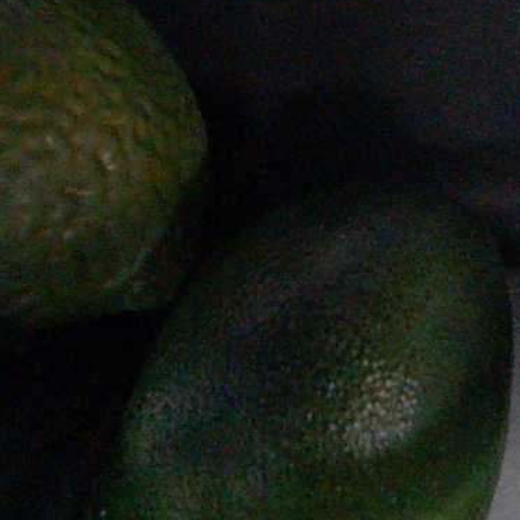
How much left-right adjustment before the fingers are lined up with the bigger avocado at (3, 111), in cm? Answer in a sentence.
The lateral move that lines the hand up with the bigger avocado at (3, 111) is 4.4 centimeters left.
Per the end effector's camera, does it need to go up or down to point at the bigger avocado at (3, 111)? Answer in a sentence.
For pointing at the bigger avocado at (3, 111), the required shift in the wrist image is up.
